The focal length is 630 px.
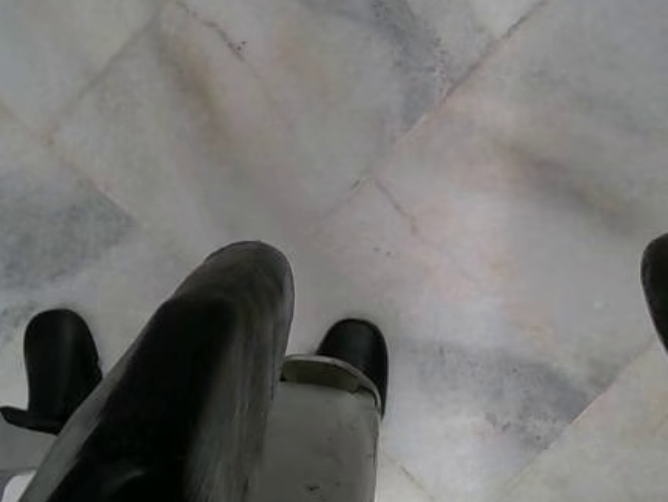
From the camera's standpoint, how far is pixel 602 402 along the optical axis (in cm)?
61.0

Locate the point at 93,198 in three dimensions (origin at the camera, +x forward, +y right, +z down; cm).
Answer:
(65.8, -24.6, -5.4)

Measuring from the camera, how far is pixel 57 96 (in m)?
0.662

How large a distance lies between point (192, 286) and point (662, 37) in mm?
670

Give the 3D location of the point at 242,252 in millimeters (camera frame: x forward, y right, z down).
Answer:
(93, -13, 0)

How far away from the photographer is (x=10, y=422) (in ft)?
1.593

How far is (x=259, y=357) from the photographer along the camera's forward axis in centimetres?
8.1

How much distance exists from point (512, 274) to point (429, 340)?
10.7 cm

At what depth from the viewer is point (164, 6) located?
65.3cm

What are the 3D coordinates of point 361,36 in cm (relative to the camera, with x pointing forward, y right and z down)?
(63.3, 2.9, -21.7)

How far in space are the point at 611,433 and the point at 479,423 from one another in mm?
132

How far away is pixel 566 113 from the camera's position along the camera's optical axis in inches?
24.23

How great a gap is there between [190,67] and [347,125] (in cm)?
17.3

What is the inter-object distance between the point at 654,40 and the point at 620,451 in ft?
1.356

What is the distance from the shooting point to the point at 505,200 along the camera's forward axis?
0.620 meters

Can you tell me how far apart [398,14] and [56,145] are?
1.234 feet

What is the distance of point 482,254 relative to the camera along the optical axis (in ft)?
2.040

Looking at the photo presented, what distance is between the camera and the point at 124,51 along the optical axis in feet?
2.154
